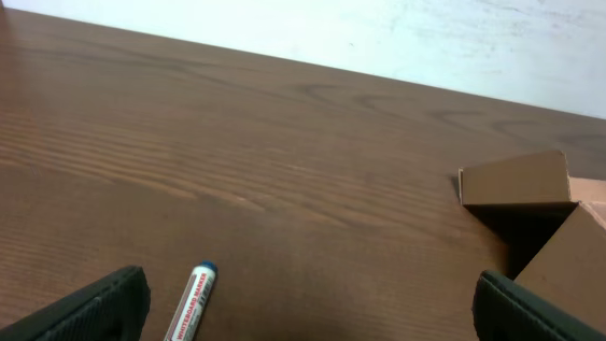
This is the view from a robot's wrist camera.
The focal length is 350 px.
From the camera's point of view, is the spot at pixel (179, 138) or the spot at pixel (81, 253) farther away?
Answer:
The spot at pixel (179, 138)
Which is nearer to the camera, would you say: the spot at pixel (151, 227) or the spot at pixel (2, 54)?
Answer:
The spot at pixel (151, 227)
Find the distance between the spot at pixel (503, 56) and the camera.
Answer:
Approx. 53.2 centimeters
